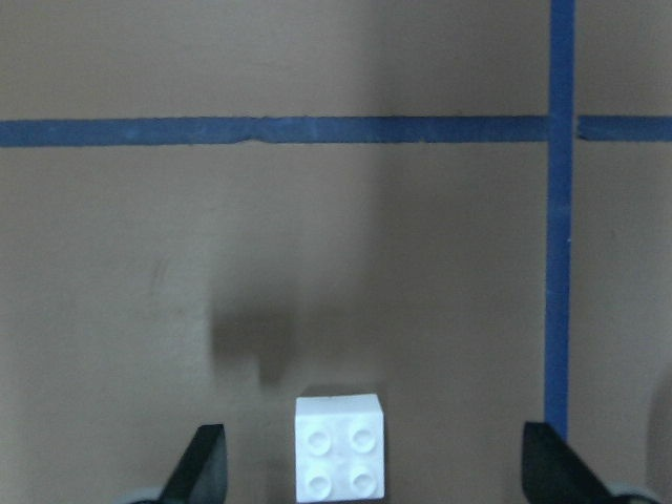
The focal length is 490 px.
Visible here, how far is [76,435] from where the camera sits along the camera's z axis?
191 millimetres

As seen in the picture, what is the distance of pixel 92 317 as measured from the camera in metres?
0.189

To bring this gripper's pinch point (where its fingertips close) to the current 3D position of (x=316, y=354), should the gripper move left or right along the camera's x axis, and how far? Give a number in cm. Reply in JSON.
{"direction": "left", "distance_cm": 2.1}

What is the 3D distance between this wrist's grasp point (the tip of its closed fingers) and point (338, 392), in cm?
3.8

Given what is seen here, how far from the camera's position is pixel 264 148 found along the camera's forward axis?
0.187 meters

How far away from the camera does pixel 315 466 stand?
0.178 meters

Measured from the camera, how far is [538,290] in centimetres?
19.6

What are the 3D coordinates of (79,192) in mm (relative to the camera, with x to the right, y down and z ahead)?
(-99, -23, 185)

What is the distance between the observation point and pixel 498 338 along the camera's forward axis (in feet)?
0.644

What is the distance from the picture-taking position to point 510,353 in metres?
0.197

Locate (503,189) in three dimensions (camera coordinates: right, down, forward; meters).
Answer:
(0.065, -0.026, 0.192)

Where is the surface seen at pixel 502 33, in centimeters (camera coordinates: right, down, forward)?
(6.3, -8.5, 18.8)

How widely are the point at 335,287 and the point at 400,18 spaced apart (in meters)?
0.106

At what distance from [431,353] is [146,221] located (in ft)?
0.404

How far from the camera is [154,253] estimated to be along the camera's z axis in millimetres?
189

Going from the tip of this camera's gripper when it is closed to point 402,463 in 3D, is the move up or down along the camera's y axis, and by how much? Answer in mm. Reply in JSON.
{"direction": "down", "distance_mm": 28}

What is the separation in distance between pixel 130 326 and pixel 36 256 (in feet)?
0.145

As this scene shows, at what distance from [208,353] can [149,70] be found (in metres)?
0.110

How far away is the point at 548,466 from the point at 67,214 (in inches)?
7.21

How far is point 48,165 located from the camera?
18.4 cm

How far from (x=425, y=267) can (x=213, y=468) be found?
10.6cm

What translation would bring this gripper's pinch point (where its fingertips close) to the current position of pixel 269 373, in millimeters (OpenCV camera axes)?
(-40, -10, 34)
